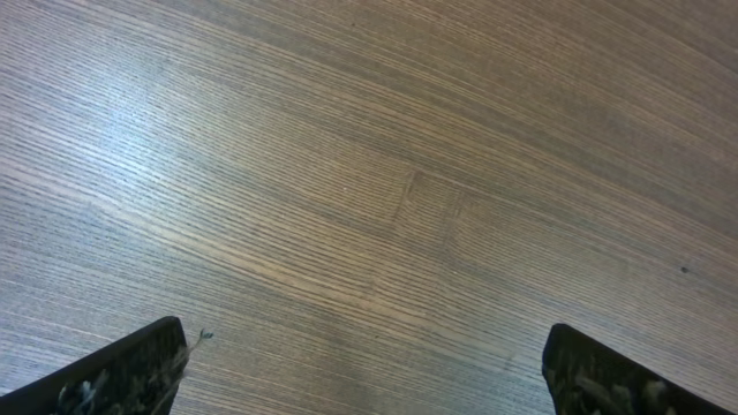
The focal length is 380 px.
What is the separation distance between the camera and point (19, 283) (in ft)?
0.639

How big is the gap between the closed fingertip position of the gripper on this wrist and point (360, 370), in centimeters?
14.2

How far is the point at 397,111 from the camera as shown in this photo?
0.246 metres

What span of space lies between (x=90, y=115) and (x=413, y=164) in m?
0.192

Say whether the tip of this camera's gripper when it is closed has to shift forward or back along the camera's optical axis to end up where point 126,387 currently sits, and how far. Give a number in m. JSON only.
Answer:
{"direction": "back", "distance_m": 0.022}

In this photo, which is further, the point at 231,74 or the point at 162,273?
the point at 231,74

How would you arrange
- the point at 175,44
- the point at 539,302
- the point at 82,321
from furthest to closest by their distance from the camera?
the point at 539,302 > the point at 175,44 > the point at 82,321

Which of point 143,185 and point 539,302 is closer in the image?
point 143,185

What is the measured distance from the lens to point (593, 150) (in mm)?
271

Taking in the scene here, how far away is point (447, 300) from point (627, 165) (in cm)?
17.3

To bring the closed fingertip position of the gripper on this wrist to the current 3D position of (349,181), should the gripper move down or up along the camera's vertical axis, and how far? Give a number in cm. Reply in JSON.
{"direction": "up", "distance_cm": 5.1}

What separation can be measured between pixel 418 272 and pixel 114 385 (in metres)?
0.184

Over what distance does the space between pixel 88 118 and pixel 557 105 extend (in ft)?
0.994

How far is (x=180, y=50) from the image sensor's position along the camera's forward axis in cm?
22.4

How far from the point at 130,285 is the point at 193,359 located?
0.175 ft

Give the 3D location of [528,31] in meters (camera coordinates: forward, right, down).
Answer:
(0.273, 0.117, -0.130)

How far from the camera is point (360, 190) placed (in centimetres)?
23.5

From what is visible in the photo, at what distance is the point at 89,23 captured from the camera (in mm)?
216

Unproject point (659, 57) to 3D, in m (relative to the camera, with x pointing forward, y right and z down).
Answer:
(0.293, 0.229, -0.120)

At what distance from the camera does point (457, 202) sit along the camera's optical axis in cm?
24.6

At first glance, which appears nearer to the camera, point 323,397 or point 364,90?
point 323,397

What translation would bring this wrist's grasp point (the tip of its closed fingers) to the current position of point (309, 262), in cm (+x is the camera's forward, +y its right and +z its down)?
(12.9, -3.5, -0.2)

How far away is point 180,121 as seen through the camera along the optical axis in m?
0.220

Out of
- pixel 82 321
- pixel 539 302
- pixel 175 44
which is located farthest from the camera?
pixel 539 302

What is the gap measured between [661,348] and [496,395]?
131 millimetres

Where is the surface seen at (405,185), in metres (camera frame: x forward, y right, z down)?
(0.241, 0.023, -0.015)

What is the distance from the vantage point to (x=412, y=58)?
0.828 ft
